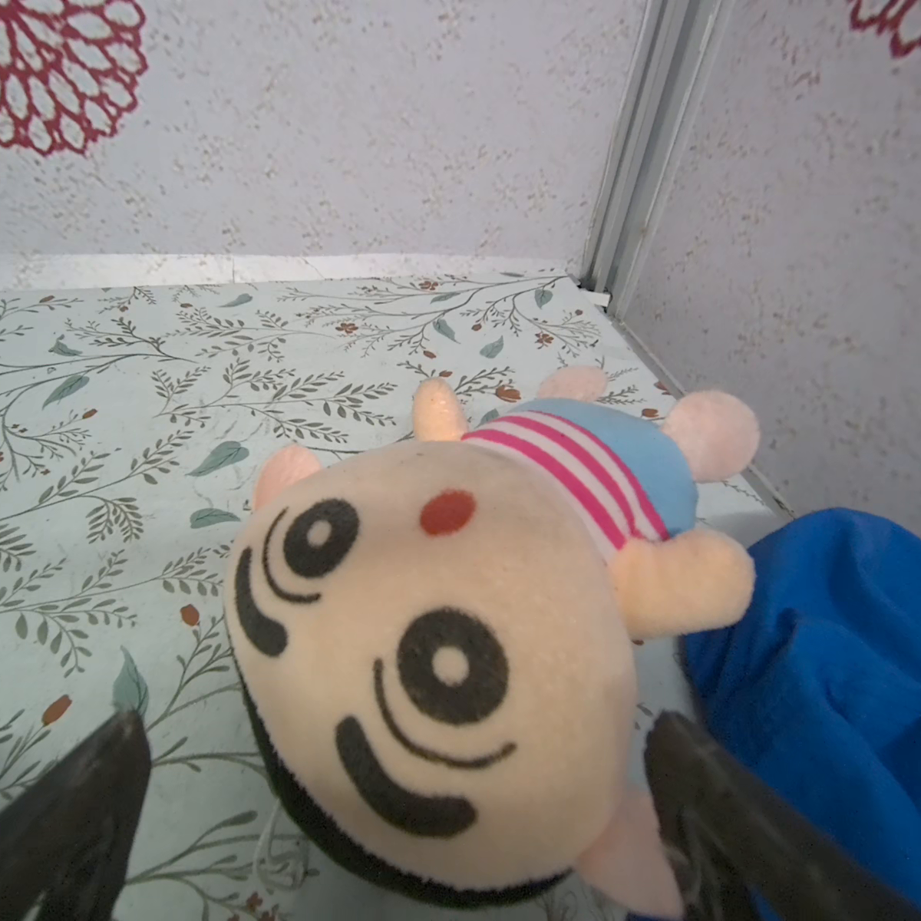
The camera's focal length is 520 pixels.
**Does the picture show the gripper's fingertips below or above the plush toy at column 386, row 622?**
Below

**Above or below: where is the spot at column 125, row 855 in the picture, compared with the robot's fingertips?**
Below

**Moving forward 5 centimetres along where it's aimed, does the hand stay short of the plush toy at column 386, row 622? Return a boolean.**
False

